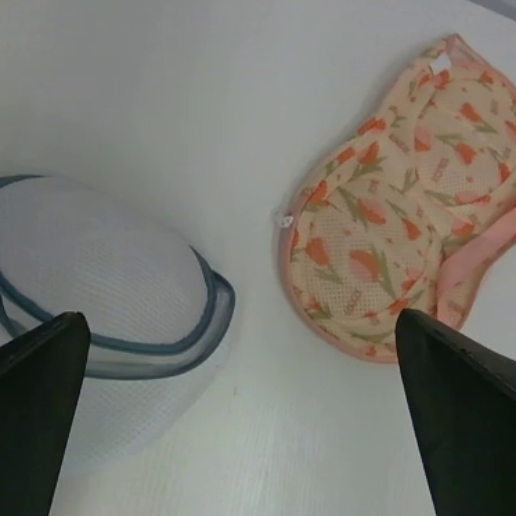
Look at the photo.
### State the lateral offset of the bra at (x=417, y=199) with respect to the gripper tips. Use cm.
15.5 centimetres to the right

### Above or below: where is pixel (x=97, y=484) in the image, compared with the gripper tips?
Below

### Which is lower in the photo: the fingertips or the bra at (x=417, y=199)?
The fingertips

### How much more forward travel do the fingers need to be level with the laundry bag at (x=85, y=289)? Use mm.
92 millimetres

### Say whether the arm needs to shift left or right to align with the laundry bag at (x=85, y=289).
Left

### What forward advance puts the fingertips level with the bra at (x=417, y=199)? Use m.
0.264 metres

